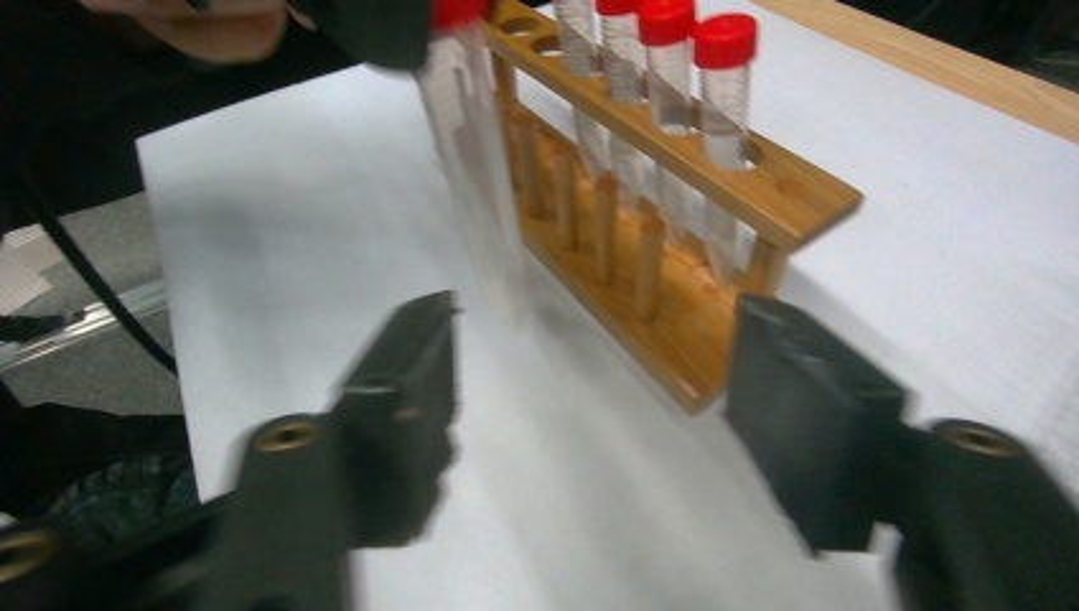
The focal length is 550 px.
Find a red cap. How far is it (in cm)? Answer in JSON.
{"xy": [723, 34], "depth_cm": 17.7}
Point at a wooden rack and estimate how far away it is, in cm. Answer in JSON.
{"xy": [640, 278], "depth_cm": 23.1}
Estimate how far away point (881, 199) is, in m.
0.311
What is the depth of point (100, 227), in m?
1.391
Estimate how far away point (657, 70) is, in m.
0.207
